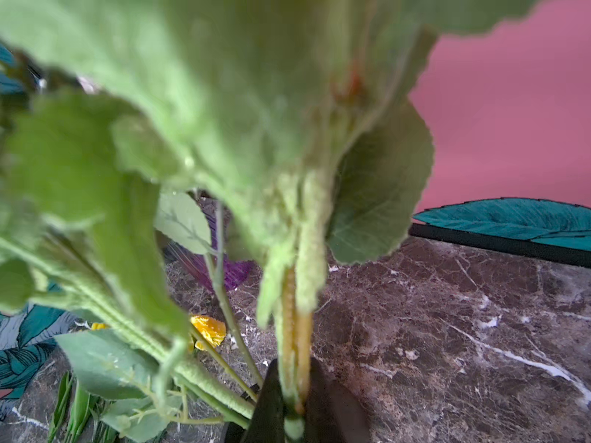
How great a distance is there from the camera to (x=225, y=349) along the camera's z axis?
1.318 feet

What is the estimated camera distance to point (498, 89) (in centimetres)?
25.2

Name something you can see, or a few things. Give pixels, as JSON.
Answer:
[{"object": "fuzzy green stem", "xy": [299, 345]}]

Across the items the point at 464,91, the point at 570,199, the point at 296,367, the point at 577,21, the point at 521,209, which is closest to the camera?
the point at 296,367

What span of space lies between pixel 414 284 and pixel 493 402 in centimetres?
14.8

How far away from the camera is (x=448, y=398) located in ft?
0.981

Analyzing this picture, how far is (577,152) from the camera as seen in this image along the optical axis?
0.269 metres

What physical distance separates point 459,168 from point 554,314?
20.4 centimetres

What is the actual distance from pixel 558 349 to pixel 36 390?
85.3 centimetres

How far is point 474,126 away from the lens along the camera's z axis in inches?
11.31

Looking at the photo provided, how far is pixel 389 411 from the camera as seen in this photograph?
307 millimetres

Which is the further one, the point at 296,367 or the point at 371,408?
the point at 371,408

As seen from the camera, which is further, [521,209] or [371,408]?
[521,209]

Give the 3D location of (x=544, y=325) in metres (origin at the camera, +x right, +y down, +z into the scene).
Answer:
(0.309, 0.121, 0.310)

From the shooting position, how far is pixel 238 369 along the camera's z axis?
380 mm

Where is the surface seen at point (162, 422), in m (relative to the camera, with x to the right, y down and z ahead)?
(-0.083, 0.117, 0.150)

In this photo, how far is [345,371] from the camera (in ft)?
1.121

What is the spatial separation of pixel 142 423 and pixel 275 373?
13.2 centimetres
